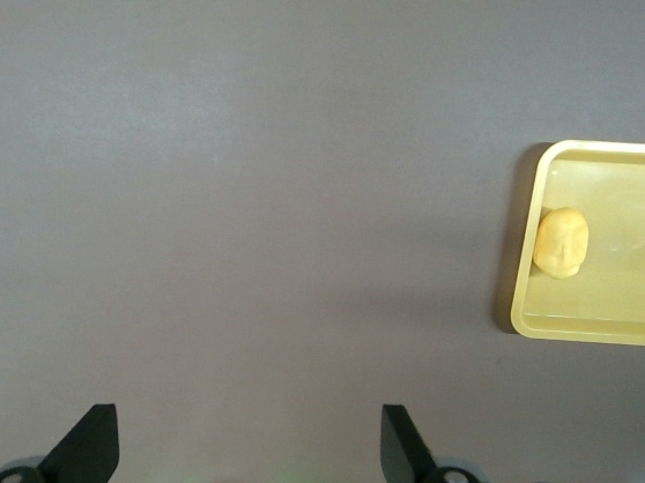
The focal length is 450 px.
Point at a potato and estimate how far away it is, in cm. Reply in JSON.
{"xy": [561, 243], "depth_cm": 54.8}
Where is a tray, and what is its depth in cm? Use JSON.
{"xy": [587, 322], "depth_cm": 61.0}
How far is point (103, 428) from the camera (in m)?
0.139
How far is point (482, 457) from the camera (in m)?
0.663
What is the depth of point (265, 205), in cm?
60.9
